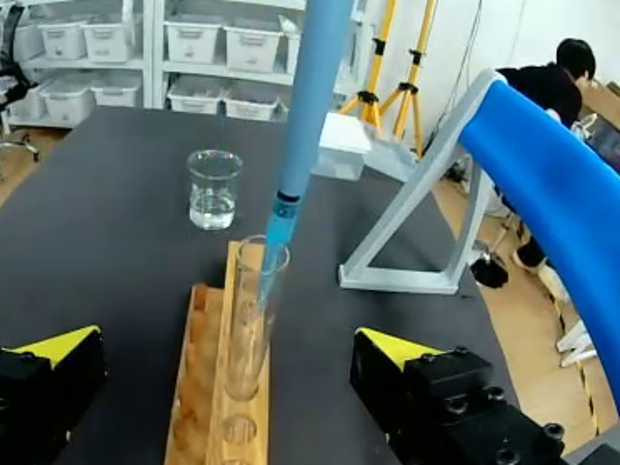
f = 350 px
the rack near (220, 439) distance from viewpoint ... 0.18 m
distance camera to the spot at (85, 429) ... 0.21 m
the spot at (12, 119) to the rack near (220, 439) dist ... 2.58 m
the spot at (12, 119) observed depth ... 1.65 m
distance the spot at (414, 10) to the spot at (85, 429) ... 2.48 m
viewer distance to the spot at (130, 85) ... 1.76 m
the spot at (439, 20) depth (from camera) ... 1.96 m
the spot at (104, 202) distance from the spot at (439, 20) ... 2.38 m
